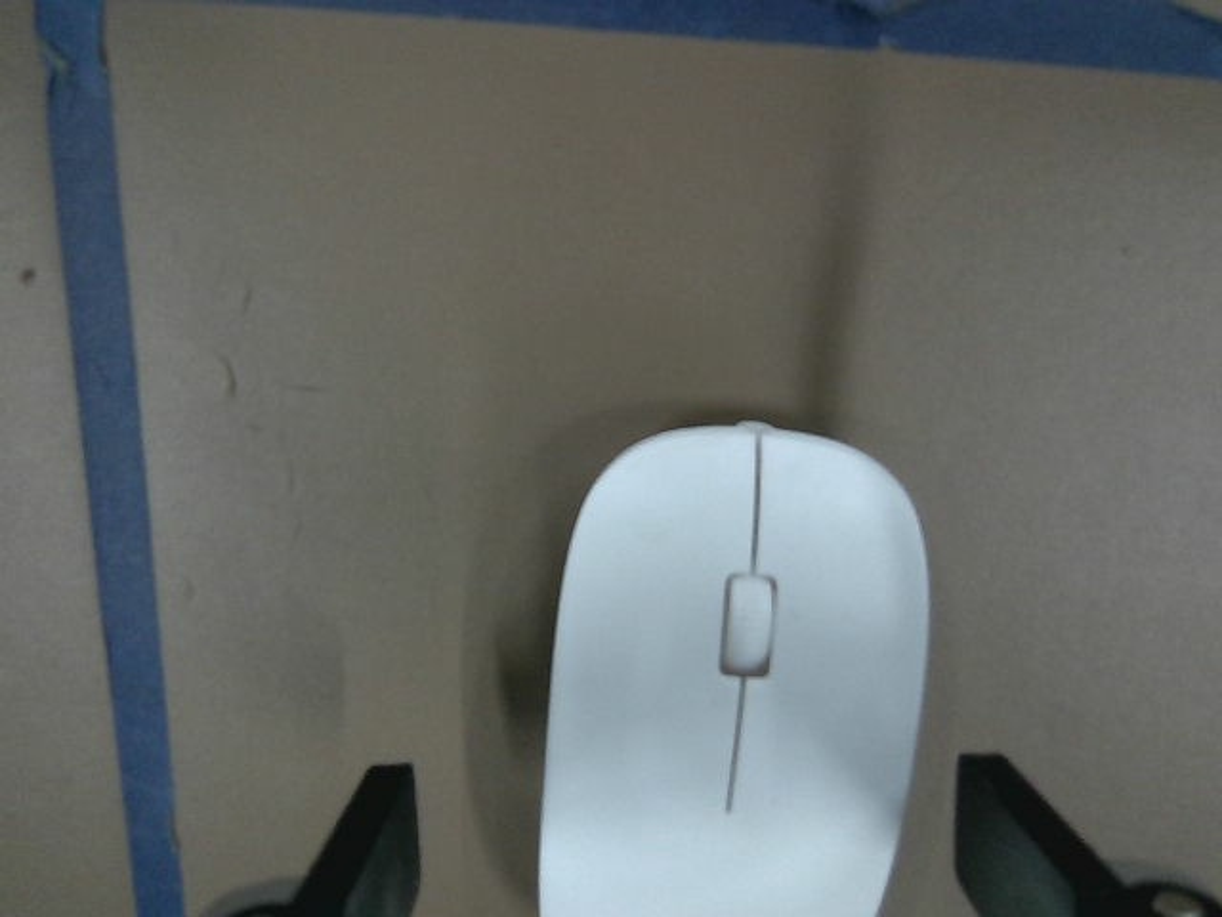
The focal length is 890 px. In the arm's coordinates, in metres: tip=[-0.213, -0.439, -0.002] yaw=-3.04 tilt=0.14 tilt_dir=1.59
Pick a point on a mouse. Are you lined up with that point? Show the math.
Mouse: pixel (739, 650)
Spot straight below the gripper: (680, 778)
Gap right in the picture ≈ 0.010 m
Gap up in the picture ≈ 0.027 m
Picture right, in the arm's axes = (cos(yaw), sin(yaw)) = (cos(-3.04), sin(-3.04)) = (-0.995, -0.101)
Picture up, in the arm's axes = (-sin(yaw), cos(yaw)) = (0.101, -0.995)
Move = gap right × picture right + gap up × picture up = 0.010 × (-0.995, -0.101) + 0.027 × (0.101, -0.995) = (-0.007, -0.028) m
Goal = tip + move = (-0.213, -0.439) + (-0.007, -0.028) = (-0.220, -0.467) m
Length of the move = √((-0.007)² + (-0.028)²) = 0.029 m
Lined up (within 0.02 m)? 0.029 ≥ 0.02, so no
